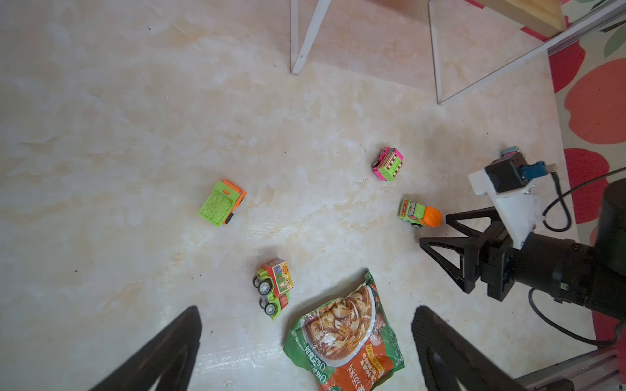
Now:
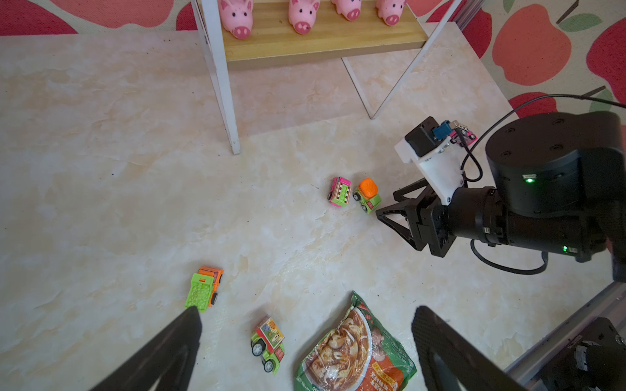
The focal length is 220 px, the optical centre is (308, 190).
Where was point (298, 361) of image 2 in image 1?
[296, 315]
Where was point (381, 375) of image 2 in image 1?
[372, 358]
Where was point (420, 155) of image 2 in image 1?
moved
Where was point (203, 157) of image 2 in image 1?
[257, 60]
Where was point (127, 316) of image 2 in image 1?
[127, 197]
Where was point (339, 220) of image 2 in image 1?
[376, 193]
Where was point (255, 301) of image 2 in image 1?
[269, 239]
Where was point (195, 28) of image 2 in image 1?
out of view
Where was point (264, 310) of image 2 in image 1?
[276, 252]
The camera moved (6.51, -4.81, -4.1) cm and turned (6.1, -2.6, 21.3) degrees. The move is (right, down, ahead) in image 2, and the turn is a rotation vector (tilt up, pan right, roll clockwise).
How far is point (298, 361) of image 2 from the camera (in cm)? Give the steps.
Match in image 1: (296, 315)
Lens distortion: small, but non-square pixels can throw off triangulation
Estimated depth: about 28.6 cm
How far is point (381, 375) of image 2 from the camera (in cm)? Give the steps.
Match in image 1: (372, 358)
Lens distortion: small, but non-square pixels can throw off triangulation
Estimated depth: about 28.7 cm
